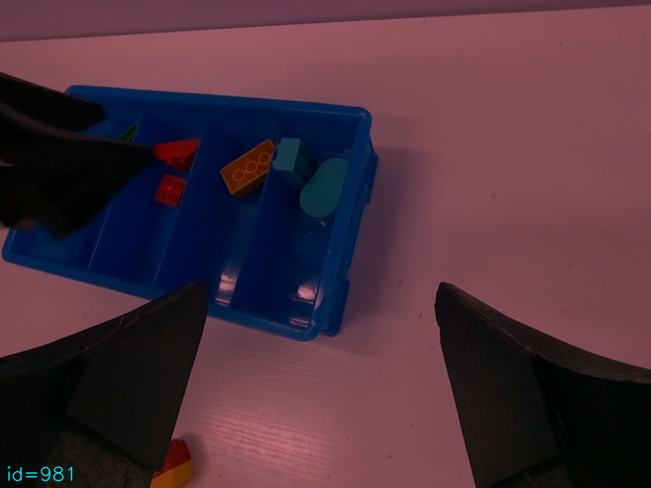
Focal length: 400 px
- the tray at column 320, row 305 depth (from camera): 31 cm
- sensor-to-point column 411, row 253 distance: 38 cm
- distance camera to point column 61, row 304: 47 cm
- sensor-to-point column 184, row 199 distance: 39 cm
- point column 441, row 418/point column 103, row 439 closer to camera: Point column 103, row 439
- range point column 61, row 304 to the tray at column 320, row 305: 35 cm
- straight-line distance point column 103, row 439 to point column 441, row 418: 31 cm
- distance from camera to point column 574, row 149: 37 cm
